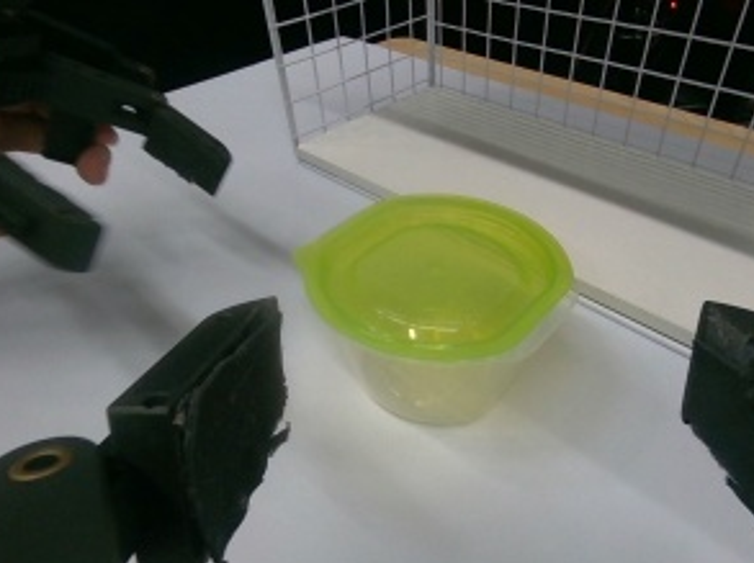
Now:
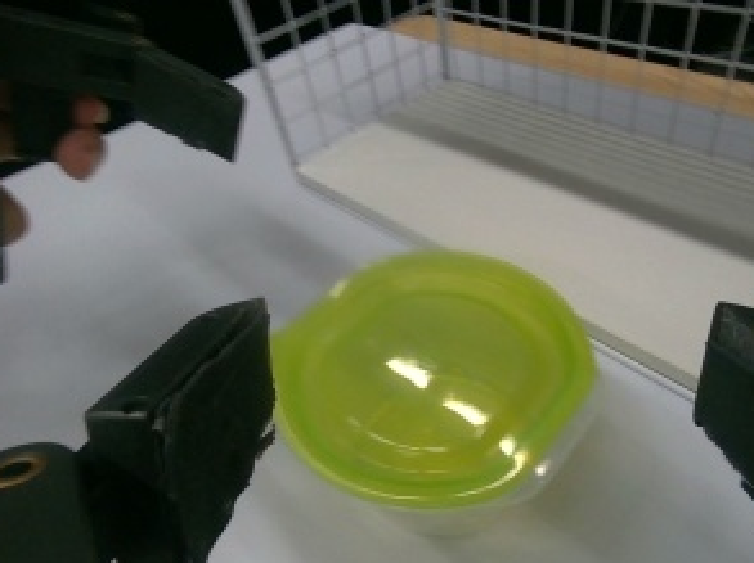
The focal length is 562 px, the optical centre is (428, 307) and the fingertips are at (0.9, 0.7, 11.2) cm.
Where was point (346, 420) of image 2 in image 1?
[367, 306]
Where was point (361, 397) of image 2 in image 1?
[377, 293]
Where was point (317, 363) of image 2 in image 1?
[341, 270]
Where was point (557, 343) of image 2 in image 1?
[542, 261]
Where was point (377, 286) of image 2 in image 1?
[391, 218]
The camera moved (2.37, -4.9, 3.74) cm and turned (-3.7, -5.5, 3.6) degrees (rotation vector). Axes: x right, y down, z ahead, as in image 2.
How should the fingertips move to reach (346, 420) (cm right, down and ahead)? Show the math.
Match in image 1: (367, 306)
Lens distortion: small
With the camera's turn undone = (367, 306) rotated by (3.7, 5.5, -3.6) degrees = (420, 272)
Shift in y = 272 - 420 = -148 px
Pixels from centre = 272 - 307 = -35 px
Depth = (focal length · move down - pixels from centre · move ahead) / shift = (562 · (-4.9) - (-35) · 3.74) / (-148) = (-2753.8 - (-130.9)) / (-148) = -2622.9 / (-148) = 17.7 cm
Right of the camera = (x - centre x) · depth / focal length = (346 - 428) · 17.7 / 562 = -2.6 cm
Down from the camera = (y - centre y) · depth / focal length = (420 - 307) · 17.7 / 562 = 3.6 cm
From the fingertips = (right, down, depth) - fingertips = (-2.6, 3.6, 17.7) - (0.9, 0.7, 11.2) = (-3.5, 2.9, 6.5) cm
Between the fingers? no
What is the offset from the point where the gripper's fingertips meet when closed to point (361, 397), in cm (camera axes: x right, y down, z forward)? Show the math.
Match in image 1: (377, 293)
Lens distortion: small
With the camera's turn undone = (377, 293) rotated by (3.7, 5.5, -3.6) degrees = (429, 258)
Shift in y = 258 - 397 = -139 px
Pixels from centre = 258 - 307 = -49 px
Depth = (focal length · move down - pixels from centre · move ahead) / shift = (562 · (-4.9) - (-49) · 3.74) / (-139) = (-2753.8 - (-183.26)) / (-139) = -2570.54 / (-139) = 18.5 cm
Right of the camera = (x - centre x) · depth / focal length = (361 - 428) · 18.5 / 562 = -2.2 cm
Down from the camera = (y - centre y) · depth / focal length = (397 - 307) · 18.5 / 562 = 3.0 cm
From the fingertips = (right, down, depth) - fingertips = (-2.2, 3.0, 18.5) - (0.9, 0.7, 11.2) = (-3.1, 2.3, 7.3) cm
Between the fingers? no
